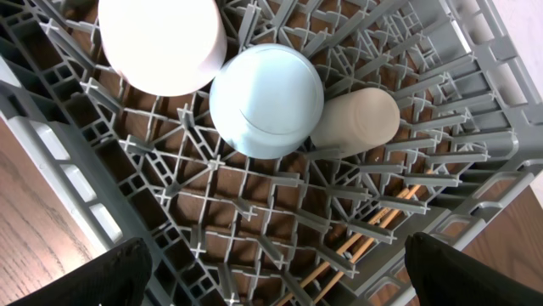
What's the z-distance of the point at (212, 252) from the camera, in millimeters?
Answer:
~314 mm
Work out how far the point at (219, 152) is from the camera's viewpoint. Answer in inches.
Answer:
~12.7 in
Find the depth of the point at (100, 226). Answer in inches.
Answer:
~8.7 in
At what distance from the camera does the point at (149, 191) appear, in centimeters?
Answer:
~30.2 cm
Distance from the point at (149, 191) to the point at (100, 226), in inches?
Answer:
~3.3 in
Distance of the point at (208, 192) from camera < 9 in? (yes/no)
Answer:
no
